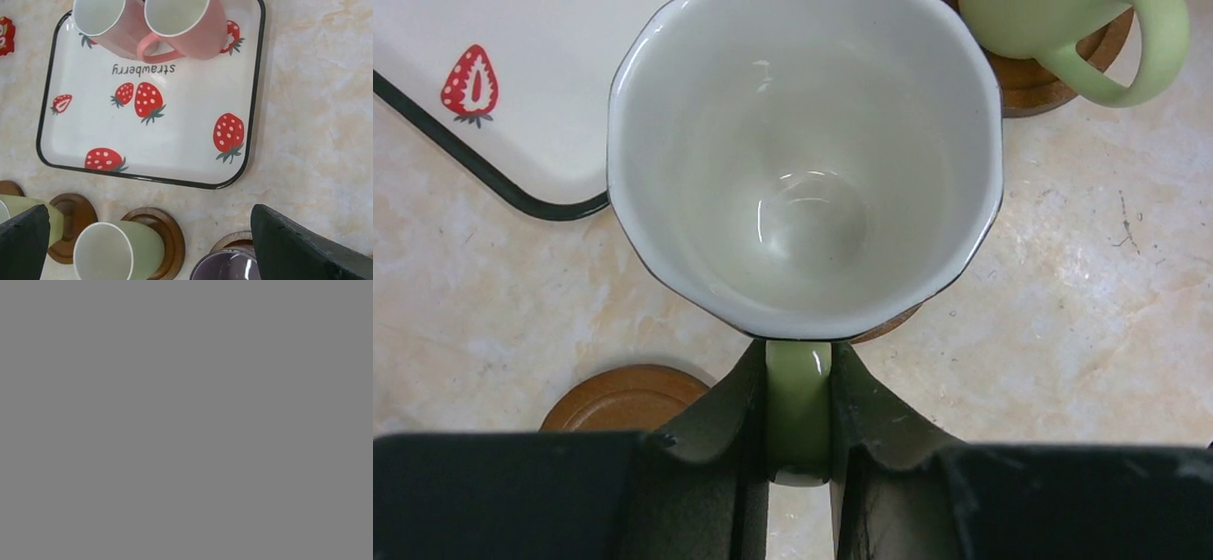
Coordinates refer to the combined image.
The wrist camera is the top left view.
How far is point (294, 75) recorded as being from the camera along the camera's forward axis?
449mm

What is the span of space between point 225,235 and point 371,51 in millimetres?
273

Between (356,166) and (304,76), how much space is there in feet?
0.401

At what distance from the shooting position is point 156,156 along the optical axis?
49.7 cm

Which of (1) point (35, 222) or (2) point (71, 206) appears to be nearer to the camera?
(1) point (35, 222)

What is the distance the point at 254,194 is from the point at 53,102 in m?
0.369

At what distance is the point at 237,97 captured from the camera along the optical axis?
46.8 cm

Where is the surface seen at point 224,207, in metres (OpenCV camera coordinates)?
(0.048, 0.086, 0.452)

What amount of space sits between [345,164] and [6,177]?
21.43 inches

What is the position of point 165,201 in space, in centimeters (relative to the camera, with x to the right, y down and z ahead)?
(-3.0, 8.5, 48.5)

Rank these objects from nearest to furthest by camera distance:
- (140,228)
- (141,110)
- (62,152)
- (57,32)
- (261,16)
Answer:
(140,228)
(261,16)
(141,110)
(62,152)
(57,32)

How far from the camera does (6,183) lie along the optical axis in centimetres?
59.7

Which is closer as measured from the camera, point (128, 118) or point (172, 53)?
point (172, 53)

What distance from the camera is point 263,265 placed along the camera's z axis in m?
0.131

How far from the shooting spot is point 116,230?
1.335 feet

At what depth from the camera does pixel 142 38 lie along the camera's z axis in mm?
462

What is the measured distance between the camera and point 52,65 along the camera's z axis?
0.603 metres

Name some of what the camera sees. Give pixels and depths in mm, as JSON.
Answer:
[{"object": "strawberry tray", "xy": [185, 127], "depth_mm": 489}]
